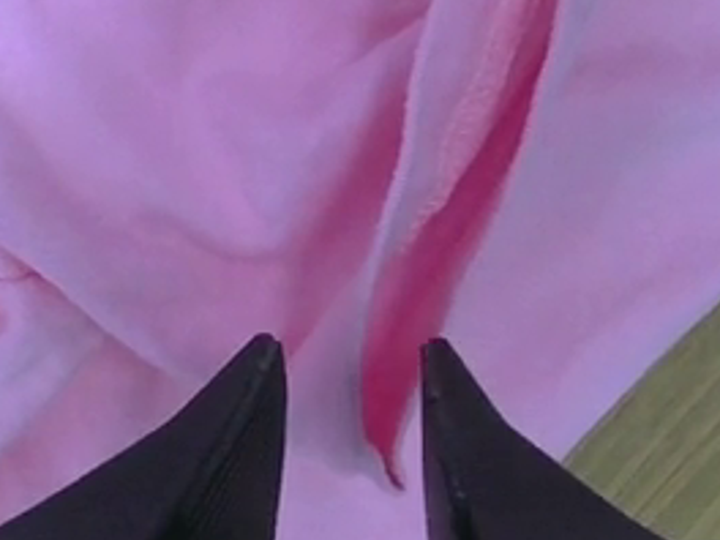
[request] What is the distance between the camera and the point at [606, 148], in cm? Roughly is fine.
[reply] 20 cm
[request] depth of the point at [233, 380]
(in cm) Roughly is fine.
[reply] 13 cm
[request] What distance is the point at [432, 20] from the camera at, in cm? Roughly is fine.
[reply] 15 cm
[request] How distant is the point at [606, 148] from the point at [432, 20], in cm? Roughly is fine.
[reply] 6 cm
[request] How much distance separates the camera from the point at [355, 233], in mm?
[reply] 174 mm
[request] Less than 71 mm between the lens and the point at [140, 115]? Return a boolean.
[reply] False
